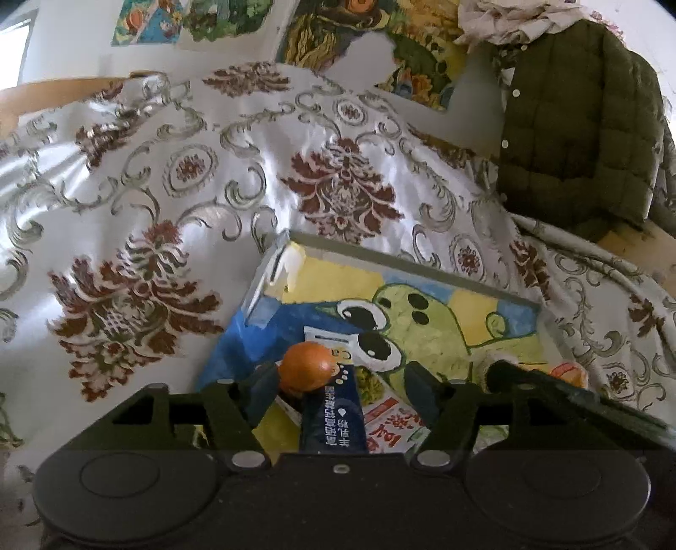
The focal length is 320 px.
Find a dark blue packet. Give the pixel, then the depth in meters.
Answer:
(333, 418), 0.182 meters

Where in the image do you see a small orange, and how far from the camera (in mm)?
[306,366], 191 mm

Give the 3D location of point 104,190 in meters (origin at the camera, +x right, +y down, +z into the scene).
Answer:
(-0.280, -0.121, 0.282)

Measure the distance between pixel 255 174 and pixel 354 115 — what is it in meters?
0.240

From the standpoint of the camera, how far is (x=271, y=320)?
0.854 feet

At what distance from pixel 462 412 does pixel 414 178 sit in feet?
1.474

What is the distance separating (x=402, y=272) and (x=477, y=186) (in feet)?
0.989

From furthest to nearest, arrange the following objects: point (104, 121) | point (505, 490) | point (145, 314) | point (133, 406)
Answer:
1. point (104, 121)
2. point (145, 314)
3. point (133, 406)
4. point (505, 490)

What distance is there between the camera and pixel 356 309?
0.316 meters

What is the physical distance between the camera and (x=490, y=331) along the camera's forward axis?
1.135 feet

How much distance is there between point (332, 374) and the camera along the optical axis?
20.1 cm

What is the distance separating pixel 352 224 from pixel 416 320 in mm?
148

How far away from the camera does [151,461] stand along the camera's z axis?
0.051 meters

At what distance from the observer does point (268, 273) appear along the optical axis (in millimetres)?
294

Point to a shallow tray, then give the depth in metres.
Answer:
(380, 258), 0.359 metres

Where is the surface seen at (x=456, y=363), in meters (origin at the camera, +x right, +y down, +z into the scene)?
(0.113, 0.070, 0.293)

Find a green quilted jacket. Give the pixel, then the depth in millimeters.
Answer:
(582,140), 473 millimeters

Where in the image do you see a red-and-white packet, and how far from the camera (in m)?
[392,427], 0.196 m

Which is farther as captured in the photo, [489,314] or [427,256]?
[427,256]

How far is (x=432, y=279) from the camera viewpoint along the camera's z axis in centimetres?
36.9

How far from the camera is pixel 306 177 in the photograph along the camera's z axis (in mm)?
391
